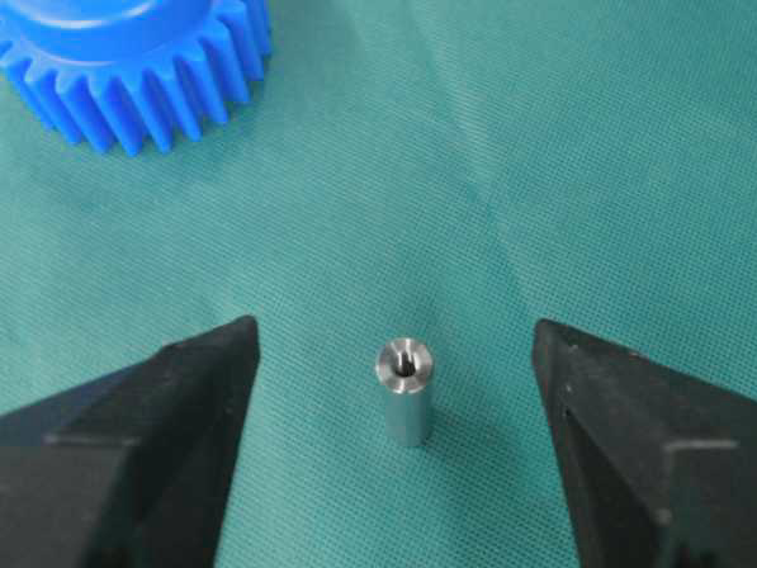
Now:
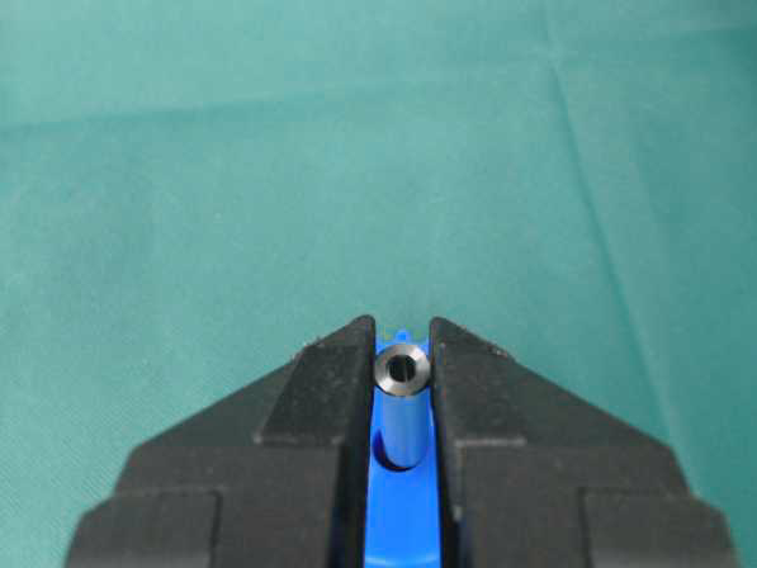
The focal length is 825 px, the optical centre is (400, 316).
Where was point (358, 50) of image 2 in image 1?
out of view
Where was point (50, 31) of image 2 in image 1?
out of view
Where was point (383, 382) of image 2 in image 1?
moved
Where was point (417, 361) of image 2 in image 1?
moved
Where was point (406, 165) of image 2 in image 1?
out of view
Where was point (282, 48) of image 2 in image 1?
out of view
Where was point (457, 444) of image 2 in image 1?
on the gripper
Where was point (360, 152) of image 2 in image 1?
out of view
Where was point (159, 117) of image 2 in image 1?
out of view
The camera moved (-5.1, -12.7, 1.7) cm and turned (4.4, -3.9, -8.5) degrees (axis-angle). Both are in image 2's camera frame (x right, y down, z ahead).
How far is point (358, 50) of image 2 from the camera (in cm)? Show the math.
Same point in image 1: out of view, so can't triangulate
Depth by eye ≈ 33.4 cm
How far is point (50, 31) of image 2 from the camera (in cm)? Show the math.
Same point in image 1: out of view, so can't triangulate
Depth by eye ≈ 34.2 cm
